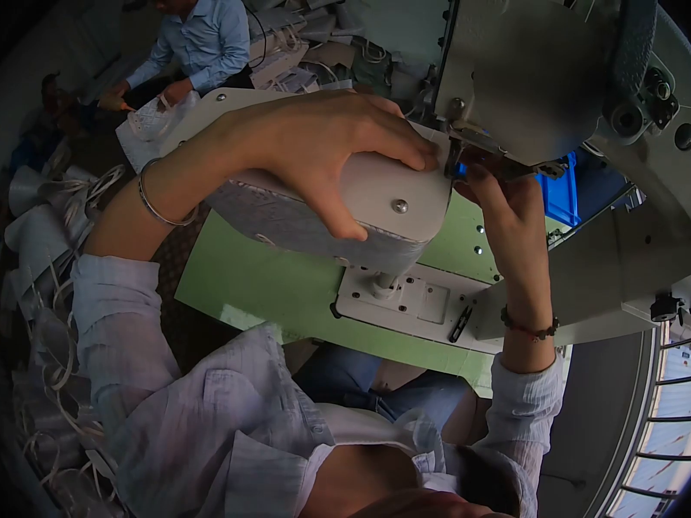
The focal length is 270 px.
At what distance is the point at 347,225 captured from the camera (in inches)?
7.76

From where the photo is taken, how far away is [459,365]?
0.582m

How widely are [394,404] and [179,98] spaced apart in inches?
46.80

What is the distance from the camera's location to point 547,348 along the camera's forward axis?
20.3cm

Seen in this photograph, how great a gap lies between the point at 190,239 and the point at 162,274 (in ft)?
0.464

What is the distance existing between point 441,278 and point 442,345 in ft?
0.562

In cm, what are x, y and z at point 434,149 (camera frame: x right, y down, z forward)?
(8.0, -9.8, 21.4)

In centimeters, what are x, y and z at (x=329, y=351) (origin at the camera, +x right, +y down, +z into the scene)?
(-3.9, 23.1, 63.4)

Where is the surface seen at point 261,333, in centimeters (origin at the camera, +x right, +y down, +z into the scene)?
(-15.4, 13.8, 45.9)

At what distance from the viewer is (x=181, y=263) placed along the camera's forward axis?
69.5cm

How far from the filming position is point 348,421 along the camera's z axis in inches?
10.61

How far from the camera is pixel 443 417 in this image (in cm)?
58.8

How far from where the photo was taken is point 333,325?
2.086 ft

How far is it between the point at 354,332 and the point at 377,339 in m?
0.060

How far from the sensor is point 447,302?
2.069 feet

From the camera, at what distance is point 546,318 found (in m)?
0.186

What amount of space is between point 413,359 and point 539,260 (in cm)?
49.2

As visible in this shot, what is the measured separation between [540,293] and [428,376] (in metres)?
0.585
